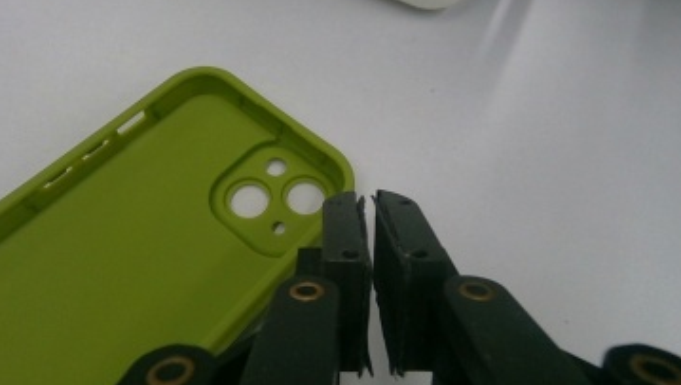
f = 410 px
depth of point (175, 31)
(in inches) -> 6.5
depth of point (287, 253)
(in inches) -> 4.8
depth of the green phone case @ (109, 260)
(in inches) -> 4.7
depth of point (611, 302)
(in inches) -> 5.1
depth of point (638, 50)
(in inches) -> 7.3
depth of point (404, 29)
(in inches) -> 7.0
